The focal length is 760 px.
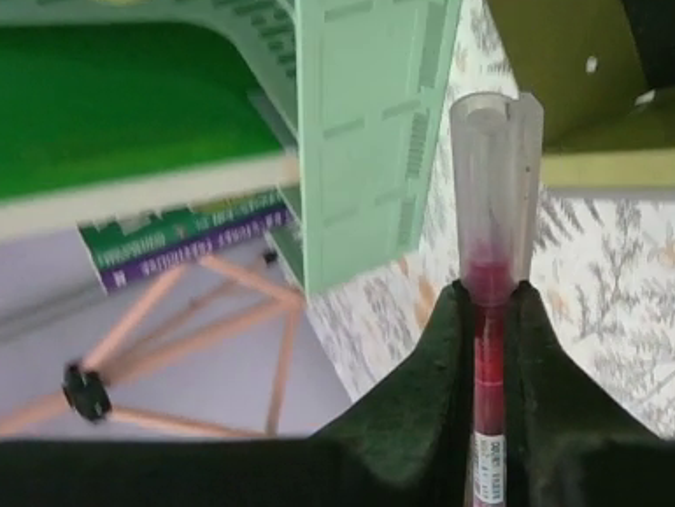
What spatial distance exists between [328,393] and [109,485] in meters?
1.031

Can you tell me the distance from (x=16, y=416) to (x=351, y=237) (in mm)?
406

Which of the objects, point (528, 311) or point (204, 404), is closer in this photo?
point (528, 311)

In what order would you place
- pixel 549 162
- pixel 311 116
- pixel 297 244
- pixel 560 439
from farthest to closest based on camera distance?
pixel 297 244 > pixel 311 116 > pixel 549 162 > pixel 560 439

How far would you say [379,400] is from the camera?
9.0 centimetres

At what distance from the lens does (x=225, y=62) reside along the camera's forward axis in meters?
0.462

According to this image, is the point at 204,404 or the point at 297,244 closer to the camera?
the point at 297,244

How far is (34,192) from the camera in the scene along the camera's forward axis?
37.8 cm

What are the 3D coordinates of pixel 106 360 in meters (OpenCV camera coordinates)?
(-0.199, 0.094, 0.737)

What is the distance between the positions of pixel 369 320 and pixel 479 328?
63.6cm

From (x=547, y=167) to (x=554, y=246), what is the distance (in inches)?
6.13

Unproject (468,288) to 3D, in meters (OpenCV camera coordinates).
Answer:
(0.023, 0.006, 0.131)

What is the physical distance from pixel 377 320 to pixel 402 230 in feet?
0.695

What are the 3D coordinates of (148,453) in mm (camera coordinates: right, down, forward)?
(-8, 9, 36)

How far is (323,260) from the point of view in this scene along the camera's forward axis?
509mm

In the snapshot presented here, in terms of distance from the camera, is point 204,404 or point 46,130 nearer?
point 46,130

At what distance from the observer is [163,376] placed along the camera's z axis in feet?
3.438

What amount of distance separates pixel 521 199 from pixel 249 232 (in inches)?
16.94

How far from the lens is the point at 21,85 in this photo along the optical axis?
431 millimetres

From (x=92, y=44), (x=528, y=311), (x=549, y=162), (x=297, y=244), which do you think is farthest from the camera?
(x=297, y=244)

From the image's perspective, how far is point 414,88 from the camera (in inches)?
16.35

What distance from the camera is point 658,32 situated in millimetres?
241

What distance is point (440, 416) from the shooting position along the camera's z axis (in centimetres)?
8.3
